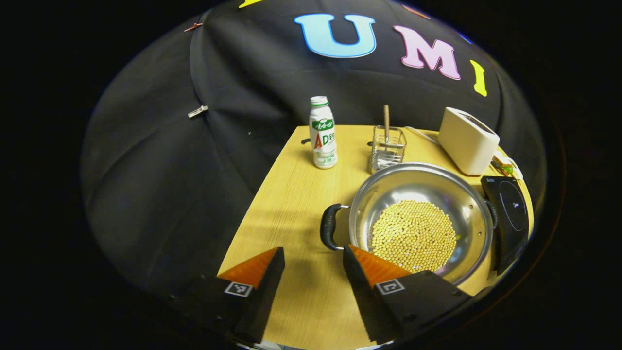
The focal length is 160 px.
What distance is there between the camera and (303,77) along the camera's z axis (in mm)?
503

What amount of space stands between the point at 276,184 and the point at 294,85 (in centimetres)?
47.8

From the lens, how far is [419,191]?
28.5 cm

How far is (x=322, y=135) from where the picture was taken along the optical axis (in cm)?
32.8

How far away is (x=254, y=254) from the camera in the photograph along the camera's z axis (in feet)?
0.749

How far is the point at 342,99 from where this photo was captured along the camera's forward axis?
0.577 metres

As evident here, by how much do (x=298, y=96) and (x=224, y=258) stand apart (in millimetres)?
663

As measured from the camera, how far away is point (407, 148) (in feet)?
1.438

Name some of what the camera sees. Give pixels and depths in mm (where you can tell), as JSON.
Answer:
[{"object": "wooden stick", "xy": [387, 122], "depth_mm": 342}, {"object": "white bottle", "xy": [322, 132], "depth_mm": 324}, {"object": "white toaster", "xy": [467, 140]}, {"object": "steel pot", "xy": [421, 189], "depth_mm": 283}, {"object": "black induction cooktop", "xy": [510, 214]}, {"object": "wooden table", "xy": [296, 194], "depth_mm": 336}]

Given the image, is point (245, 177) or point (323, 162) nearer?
point (323, 162)

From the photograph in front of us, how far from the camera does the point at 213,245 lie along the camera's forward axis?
0.531 m

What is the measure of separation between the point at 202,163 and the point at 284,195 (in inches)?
17.38

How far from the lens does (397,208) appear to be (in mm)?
282

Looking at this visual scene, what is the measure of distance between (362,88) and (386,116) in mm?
314

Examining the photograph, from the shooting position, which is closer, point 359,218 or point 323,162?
point 359,218

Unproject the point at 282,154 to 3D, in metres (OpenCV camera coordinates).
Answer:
(-0.085, -0.086, 0.475)

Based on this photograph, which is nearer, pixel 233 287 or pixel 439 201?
pixel 233 287

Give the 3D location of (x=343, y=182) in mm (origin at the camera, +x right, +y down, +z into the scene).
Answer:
(79, 9, 354)
